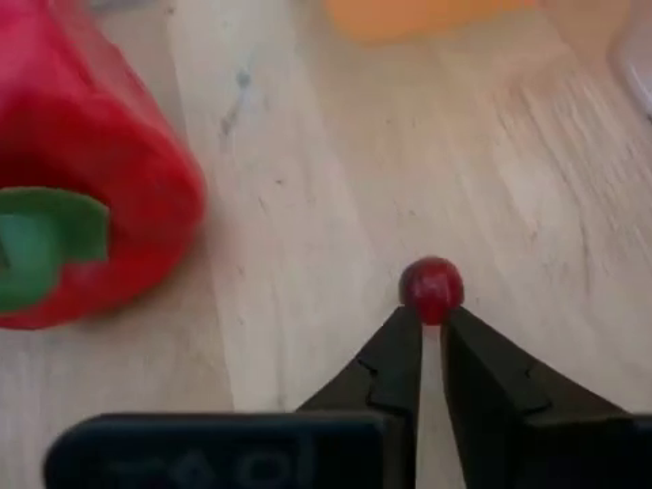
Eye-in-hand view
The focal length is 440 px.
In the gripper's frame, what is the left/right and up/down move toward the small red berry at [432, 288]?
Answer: right 0.0 inches and up 0.3 inches
